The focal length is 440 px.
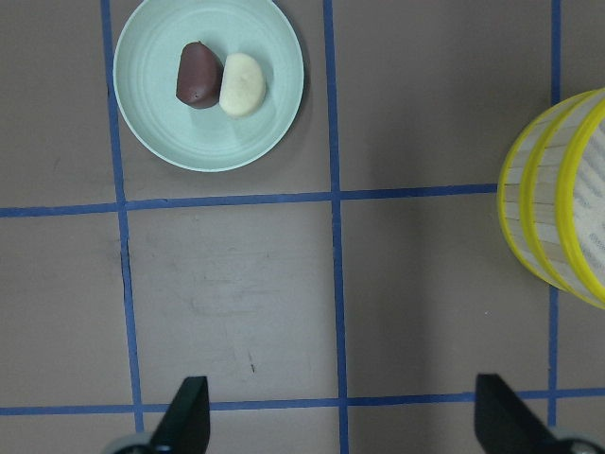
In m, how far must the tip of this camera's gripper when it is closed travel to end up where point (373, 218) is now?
0.340

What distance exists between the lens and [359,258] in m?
0.492

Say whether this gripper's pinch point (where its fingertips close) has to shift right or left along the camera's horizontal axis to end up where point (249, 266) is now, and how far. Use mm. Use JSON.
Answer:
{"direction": "left", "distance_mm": 76}

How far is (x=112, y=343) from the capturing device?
1.664 feet

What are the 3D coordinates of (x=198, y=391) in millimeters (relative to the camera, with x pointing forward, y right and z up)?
(134, -32, -50)

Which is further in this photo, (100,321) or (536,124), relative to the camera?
(100,321)

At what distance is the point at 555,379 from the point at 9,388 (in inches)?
24.99

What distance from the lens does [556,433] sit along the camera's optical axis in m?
0.505

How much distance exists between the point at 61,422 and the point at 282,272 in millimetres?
318

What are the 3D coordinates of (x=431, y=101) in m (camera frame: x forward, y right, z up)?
(0.474, 0.137, 0.137)

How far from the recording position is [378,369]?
1.651 ft

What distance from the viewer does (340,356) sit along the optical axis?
50.3 centimetres

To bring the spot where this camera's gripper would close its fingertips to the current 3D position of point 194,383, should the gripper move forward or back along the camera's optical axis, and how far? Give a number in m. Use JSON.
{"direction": "back", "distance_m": 0.021}

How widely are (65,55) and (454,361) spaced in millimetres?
551

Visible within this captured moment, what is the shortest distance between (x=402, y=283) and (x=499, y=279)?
10.8 centimetres

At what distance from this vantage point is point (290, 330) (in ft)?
1.645

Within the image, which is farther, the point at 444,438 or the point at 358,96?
the point at 444,438

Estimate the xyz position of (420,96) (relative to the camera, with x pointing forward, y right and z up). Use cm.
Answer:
(47.3, 12.4, 14.3)

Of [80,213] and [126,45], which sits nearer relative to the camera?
[126,45]

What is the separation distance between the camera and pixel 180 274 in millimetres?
498

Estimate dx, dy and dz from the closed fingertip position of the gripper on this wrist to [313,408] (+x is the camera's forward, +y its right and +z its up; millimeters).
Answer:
(349, -3, -151)

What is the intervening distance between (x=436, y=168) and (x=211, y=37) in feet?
0.924

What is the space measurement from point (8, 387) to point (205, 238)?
0.297 meters

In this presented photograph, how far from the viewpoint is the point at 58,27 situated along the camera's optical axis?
1.561ft

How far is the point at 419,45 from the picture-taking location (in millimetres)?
468
